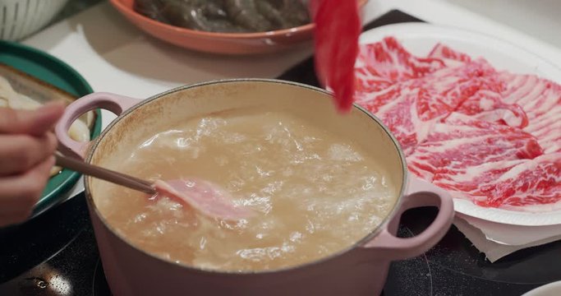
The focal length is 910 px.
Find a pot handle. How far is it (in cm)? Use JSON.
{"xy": [423, 238], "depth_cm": 60.3}
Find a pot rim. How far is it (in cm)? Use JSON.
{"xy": [249, 273], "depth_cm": 57.6}
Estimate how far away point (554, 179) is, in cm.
86.1
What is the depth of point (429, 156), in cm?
88.7
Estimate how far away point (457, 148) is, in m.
0.90
